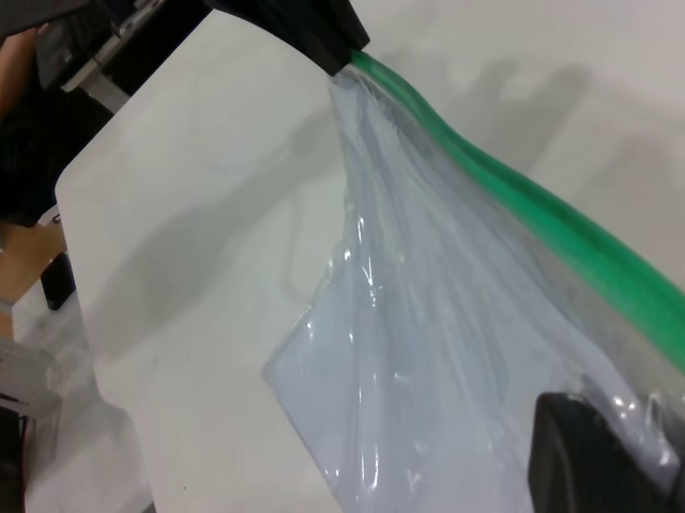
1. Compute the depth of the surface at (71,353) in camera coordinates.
Measured from the camera, the surface at (71,353) is 1314 millimeters away.
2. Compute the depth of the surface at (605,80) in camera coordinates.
Measured from the camera, the surface at (605,80) is 378 millimeters away.
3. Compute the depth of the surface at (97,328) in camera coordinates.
Measured from the camera, the surface at (97,328) is 595 millimeters away.
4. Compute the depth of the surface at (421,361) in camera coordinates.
Measured from the camera, the surface at (421,361) is 348 millimeters away.
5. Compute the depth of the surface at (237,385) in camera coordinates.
Measured from the camera, the surface at (237,385) is 442 millimeters away.
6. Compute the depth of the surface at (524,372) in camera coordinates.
Measured from the camera, the surface at (524,372) is 310 millimeters away.
